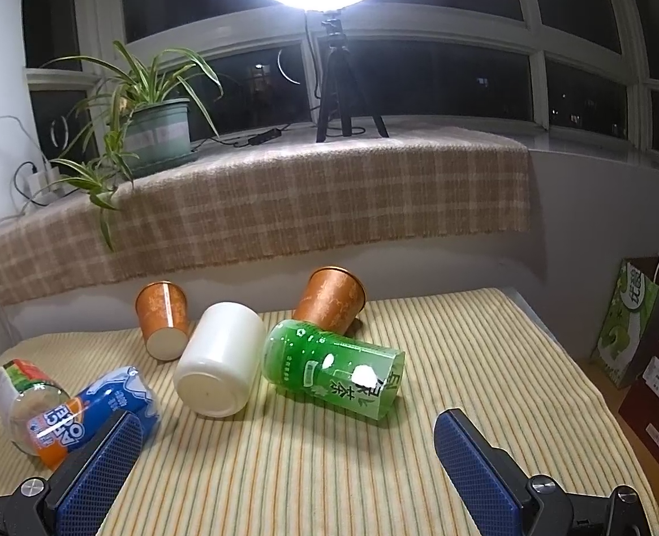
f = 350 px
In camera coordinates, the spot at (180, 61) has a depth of 36.9 inches.
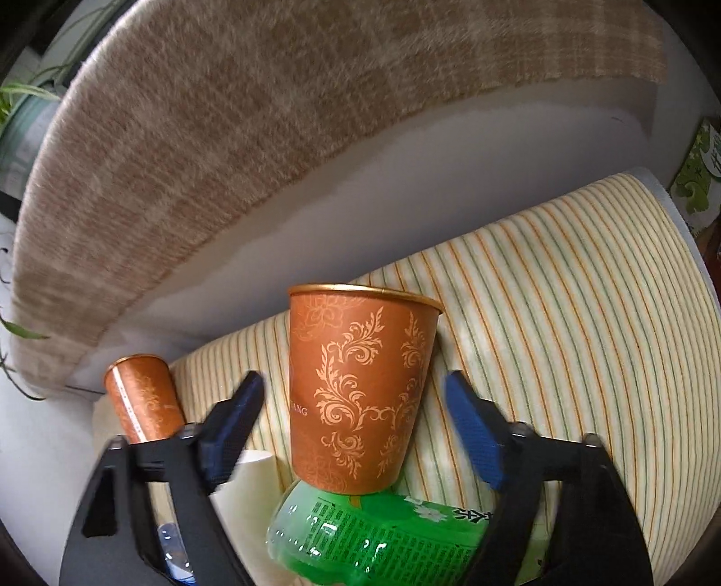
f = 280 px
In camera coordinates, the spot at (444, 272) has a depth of 6.2 inches.
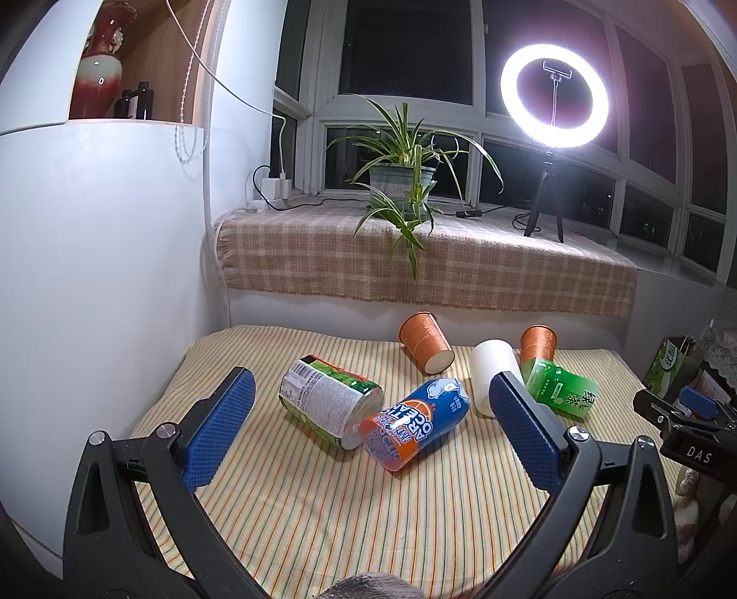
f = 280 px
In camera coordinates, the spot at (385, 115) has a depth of 19.2 inches.
